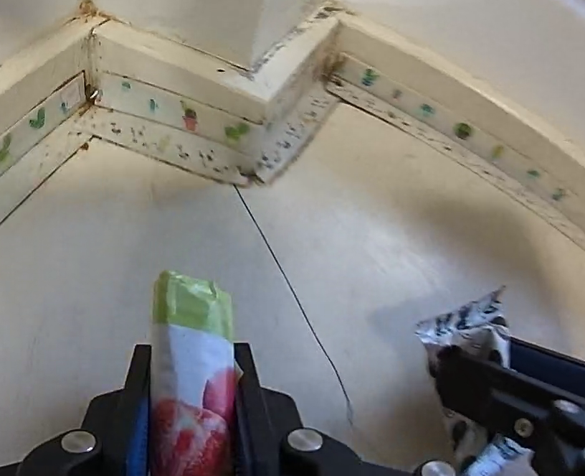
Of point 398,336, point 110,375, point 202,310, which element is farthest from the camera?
point 398,336

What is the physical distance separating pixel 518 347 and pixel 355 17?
0.193m

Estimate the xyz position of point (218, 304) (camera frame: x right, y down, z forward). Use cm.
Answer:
(-1.6, 1.4, 9.6)

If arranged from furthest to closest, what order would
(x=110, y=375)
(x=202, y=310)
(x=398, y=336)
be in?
1. (x=398, y=336)
2. (x=110, y=375)
3. (x=202, y=310)

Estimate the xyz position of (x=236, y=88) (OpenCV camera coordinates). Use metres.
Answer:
(-0.020, -0.058, 0.165)

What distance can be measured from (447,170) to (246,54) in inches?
4.60

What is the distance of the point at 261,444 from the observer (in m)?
0.072

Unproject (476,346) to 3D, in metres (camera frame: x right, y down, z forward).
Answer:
(0.060, 0.033, 0.130)

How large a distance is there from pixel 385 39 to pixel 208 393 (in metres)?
0.218

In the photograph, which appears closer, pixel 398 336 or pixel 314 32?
pixel 398 336

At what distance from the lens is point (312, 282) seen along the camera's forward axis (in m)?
0.156

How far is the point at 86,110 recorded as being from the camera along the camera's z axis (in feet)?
0.571

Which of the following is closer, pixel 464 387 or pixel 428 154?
pixel 464 387

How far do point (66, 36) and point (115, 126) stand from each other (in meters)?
0.050

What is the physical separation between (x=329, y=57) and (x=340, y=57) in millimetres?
15

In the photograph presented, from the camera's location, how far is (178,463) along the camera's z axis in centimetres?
7.4

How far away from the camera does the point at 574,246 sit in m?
0.221

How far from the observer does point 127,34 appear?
0.547 ft

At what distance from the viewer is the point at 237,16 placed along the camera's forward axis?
0.159 m

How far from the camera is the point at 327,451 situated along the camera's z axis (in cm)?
6.9

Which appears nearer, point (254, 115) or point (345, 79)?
point (254, 115)

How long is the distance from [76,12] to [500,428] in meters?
0.235

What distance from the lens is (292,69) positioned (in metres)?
0.183
